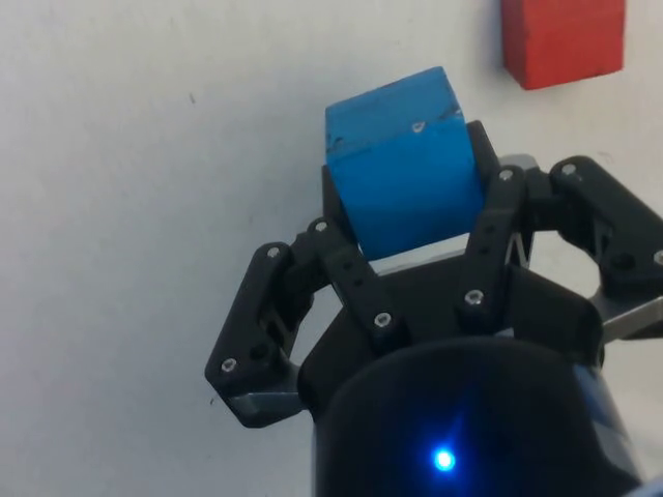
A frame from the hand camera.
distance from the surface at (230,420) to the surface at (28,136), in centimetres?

Around 27.1 centimetres.

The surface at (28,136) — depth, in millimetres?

Around 393 millimetres.

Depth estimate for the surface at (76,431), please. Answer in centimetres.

Around 53.3 centimetres.

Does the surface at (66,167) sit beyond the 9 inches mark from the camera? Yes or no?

Yes.

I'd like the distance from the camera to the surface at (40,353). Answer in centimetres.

Around 48.8 centimetres.

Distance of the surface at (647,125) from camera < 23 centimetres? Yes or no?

No.

